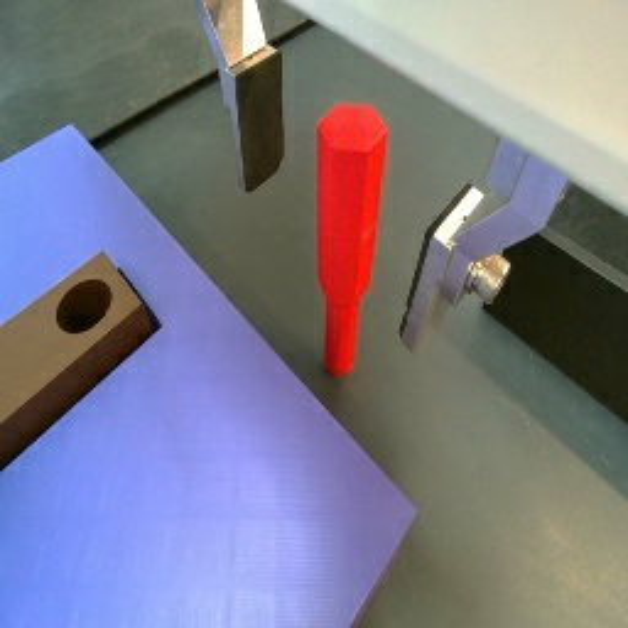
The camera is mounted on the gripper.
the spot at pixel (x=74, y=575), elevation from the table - 0.054 metres
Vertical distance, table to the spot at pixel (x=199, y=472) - 0.053 metres
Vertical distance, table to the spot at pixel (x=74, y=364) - 0.062 metres
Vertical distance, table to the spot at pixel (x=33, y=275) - 0.053 metres
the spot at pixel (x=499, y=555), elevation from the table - 0.000 metres
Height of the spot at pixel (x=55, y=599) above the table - 0.054 metres
